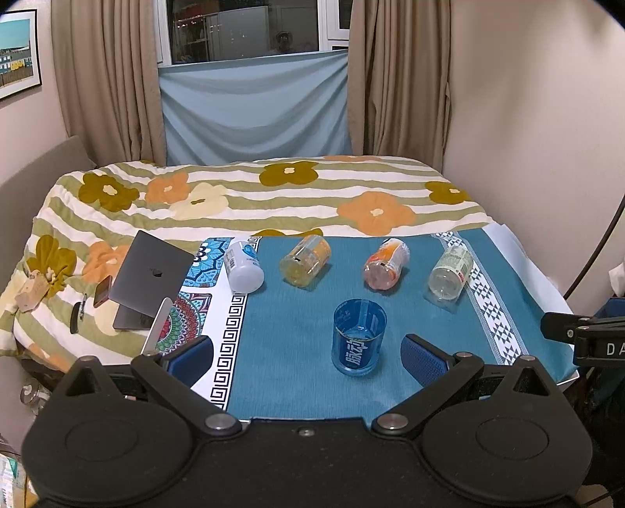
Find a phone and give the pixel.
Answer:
(102,291)

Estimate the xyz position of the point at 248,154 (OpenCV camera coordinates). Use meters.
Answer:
(-0.351, -0.702, 1.625)

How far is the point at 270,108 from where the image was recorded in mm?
1457

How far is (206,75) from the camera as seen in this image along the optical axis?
50.24 inches

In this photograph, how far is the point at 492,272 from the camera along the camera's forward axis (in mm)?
494

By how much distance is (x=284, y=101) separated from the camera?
4.711 ft

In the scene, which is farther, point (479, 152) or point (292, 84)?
point (292, 84)

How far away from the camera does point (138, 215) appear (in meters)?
1.088

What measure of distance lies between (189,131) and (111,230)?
84.2 centimetres

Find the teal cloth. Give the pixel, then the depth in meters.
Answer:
[297, 352], 0.407 meters

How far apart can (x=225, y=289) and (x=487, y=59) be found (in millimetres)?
1313

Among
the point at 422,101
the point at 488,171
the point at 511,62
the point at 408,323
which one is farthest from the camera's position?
the point at 422,101

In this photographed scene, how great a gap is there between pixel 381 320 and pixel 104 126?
70.56 inches

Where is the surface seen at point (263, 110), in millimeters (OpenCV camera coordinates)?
(-245, -913, 1458)

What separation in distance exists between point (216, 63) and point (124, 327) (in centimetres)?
141.2

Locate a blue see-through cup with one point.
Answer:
(358, 337)

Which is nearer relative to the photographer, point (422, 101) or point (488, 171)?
point (488, 171)

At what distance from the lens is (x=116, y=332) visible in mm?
649

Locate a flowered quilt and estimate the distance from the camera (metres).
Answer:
(274, 195), 1.125 metres

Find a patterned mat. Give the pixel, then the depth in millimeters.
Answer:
(188, 313), 461 millimeters

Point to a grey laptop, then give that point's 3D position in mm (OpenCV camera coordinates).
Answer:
(150, 279), at (-423, 23, 710)

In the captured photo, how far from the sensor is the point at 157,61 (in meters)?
1.186

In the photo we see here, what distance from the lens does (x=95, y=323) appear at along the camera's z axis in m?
0.665
